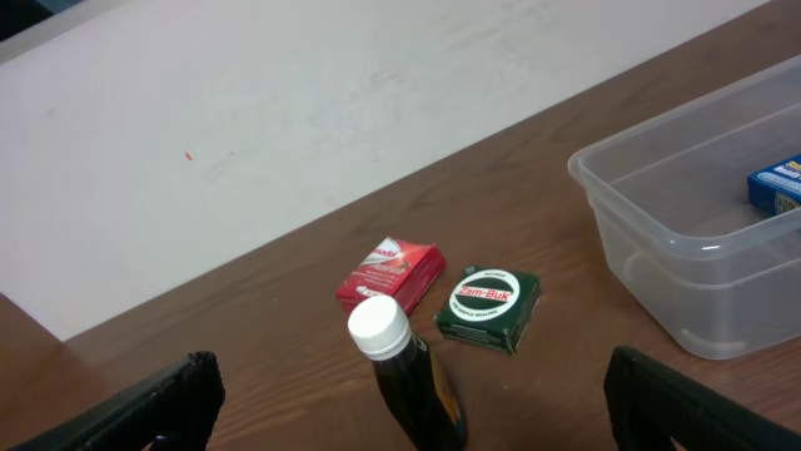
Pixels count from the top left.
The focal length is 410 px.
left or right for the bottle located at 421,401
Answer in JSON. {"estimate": "right"}
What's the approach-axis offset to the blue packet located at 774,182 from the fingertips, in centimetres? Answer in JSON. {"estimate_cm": 19.6}
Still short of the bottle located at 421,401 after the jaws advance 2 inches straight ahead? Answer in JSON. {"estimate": true}
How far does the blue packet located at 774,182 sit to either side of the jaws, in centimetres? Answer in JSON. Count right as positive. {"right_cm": 25.9}
